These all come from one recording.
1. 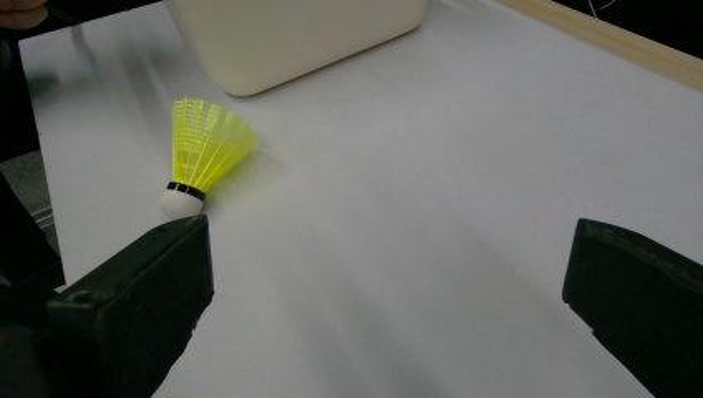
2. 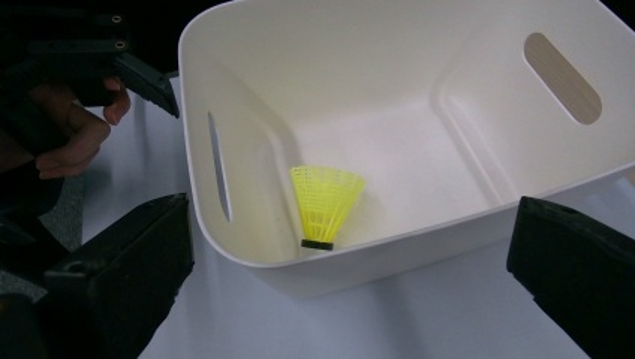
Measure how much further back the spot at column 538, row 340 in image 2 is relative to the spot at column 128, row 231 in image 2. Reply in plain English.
The front-to-back separation from the spot at column 128, row 231 in image 2 back to the spot at column 538, row 340 in image 2 is 18.5 cm.
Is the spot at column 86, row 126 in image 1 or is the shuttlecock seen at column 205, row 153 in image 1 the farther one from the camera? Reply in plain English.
Of the spot at column 86, row 126 in image 1 and the shuttlecock seen at column 205, row 153 in image 1, the one sitting further away is the spot at column 86, row 126 in image 1.
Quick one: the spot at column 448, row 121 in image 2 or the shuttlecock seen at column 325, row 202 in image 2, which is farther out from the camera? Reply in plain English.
Comparing how far the shuttlecock seen at column 325, row 202 in image 2 and the spot at column 448, row 121 in image 2 are from the camera, the farther is the spot at column 448, row 121 in image 2.
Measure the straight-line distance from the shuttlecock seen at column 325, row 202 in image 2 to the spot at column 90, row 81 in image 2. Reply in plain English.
As the crow flies, the shuttlecock seen at column 325, row 202 in image 2 to the spot at column 90, row 81 in image 2 is 18.0 cm.
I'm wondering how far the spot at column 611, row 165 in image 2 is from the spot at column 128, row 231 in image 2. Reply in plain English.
The distance of the spot at column 128, row 231 in image 2 from the spot at column 611, row 165 in image 2 is about 27.5 cm.
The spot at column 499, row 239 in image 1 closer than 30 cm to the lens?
yes
